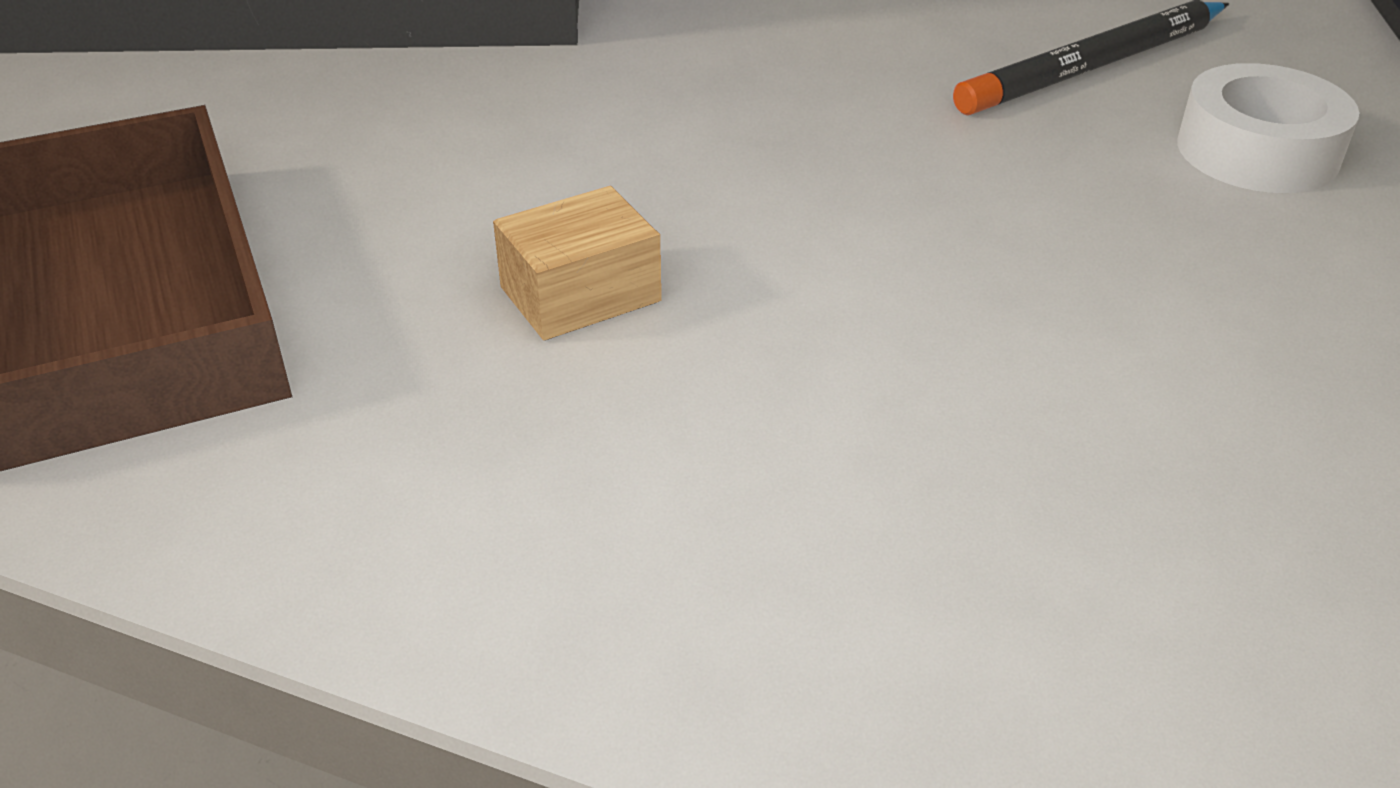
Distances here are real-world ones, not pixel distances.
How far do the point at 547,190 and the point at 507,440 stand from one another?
11.5 centimetres

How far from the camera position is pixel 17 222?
1.267ft

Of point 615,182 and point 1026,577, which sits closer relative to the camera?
point 1026,577

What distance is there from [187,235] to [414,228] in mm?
65

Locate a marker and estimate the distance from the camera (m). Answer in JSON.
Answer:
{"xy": [1082, 56], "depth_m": 0.459}

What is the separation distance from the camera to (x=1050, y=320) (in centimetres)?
35.7

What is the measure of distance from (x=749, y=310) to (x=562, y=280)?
5.4 centimetres

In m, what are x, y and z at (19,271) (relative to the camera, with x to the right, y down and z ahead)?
(-0.191, -0.034, 0.367)

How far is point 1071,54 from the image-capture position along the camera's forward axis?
45.7cm

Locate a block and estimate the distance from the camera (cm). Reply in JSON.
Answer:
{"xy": [578, 261], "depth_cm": 33.8}

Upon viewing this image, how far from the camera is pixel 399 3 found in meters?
0.47

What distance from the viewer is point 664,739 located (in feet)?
0.83

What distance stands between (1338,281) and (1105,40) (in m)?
0.14

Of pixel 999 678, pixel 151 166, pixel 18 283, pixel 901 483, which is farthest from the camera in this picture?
pixel 151 166

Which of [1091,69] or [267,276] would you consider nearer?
[267,276]

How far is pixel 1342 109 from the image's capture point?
41.0cm

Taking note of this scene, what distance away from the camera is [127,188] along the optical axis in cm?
39.9

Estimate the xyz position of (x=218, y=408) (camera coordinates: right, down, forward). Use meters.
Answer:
(-0.120, 0.004, 0.324)

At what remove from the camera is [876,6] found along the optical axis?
1.679 feet
